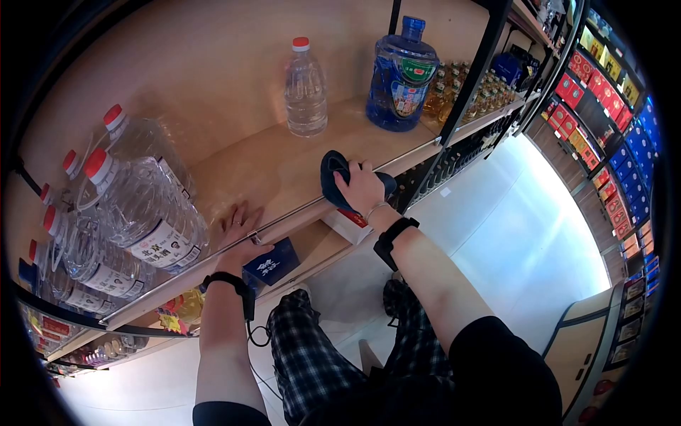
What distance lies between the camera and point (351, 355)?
867 millimetres

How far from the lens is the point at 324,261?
0.959 metres

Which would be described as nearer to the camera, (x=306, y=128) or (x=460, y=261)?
(x=306, y=128)

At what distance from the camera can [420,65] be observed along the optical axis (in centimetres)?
42.3

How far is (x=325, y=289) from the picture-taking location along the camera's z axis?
3.430ft

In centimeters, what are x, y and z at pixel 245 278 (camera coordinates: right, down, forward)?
(-36.4, 29.4, 78.6)

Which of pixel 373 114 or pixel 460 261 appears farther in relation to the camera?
pixel 460 261

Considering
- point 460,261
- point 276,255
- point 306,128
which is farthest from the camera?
point 460,261

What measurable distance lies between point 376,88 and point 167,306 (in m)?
1.018

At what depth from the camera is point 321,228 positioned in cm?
104.4

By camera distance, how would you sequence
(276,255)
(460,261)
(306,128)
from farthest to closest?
(460,261) > (276,255) > (306,128)

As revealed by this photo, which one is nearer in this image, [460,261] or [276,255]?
[276,255]

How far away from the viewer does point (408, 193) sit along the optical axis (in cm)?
100.9

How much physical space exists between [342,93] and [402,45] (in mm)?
298

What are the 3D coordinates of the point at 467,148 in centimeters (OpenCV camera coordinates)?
(91.8, -39.5, 129.6)

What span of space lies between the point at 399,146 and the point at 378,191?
22.3cm

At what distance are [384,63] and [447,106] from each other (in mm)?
293

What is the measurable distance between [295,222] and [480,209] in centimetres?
160.9

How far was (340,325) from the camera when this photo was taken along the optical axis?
98.4cm

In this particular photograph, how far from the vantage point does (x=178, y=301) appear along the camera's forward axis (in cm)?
55.2

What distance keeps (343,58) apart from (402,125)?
28.3 centimetres

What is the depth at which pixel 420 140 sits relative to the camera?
0.602 metres

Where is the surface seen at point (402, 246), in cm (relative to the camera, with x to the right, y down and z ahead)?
(10.8, 6.8, 34.2)
